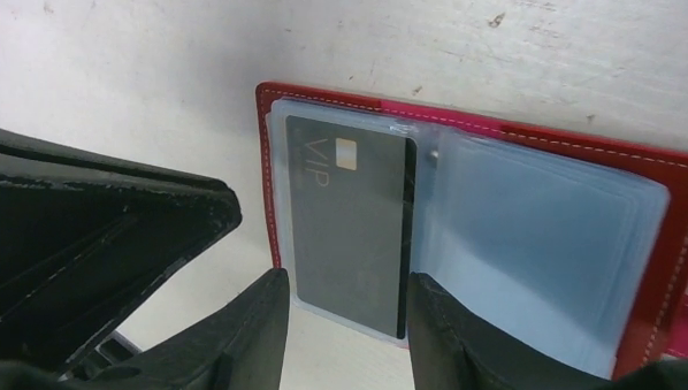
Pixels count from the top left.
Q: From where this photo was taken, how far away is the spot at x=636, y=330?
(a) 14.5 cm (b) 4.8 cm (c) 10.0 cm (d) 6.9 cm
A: (a) 14.5 cm
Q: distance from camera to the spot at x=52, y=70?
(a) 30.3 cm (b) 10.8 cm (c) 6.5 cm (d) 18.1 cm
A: (a) 30.3 cm
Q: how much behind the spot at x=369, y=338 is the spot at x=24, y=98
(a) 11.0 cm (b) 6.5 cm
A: (a) 11.0 cm
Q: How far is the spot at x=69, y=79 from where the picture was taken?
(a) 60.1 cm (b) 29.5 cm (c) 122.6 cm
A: (b) 29.5 cm
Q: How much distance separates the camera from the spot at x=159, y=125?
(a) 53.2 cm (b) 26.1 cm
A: (b) 26.1 cm
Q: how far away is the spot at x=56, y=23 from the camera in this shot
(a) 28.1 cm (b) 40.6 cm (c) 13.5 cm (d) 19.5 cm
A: (a) 28.1 cm
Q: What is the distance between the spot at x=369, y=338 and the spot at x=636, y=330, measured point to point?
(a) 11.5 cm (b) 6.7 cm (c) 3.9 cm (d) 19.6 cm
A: (a) 11.5 cm
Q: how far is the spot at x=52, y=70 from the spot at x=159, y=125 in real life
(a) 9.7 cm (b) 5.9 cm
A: (a) 9.7 cm
